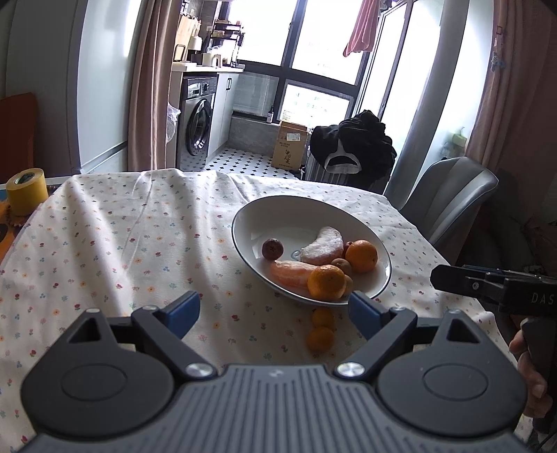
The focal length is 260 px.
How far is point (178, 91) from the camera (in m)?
1.30
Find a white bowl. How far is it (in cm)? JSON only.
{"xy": [295, 221], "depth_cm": 38.2}
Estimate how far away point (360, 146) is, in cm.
116.1
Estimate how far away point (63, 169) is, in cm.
69.7
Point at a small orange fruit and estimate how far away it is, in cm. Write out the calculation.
Pixel: (362, 252)
Edges: (353, 242), (371, 270)
Size in the image = sqrt((371 - 353)^2 + (270 - 242)^2) = 33 px
True size: about 4.2 cm
Depth = focal length * true size / size in the image = 260 * 4.2 / 33 = 33.1 cm
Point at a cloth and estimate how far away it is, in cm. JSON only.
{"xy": [118, 243], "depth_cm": 28.6}
